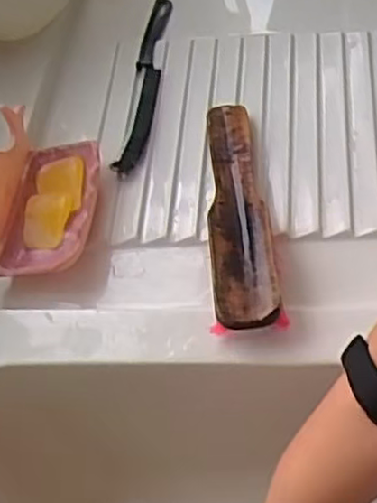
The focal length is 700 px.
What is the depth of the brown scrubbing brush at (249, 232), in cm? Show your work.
Opposite edges: (227, 105), (251, 329)
Actual size parallel to the image plane ~ 18.0 cm
Size in pixels = sqrt((251 - 227)**2 + (329 - 105)**2) = 225 px
Depth = focal length * actual size / size in pixels = 700 * 18.0 / 225 = 56.0 cm
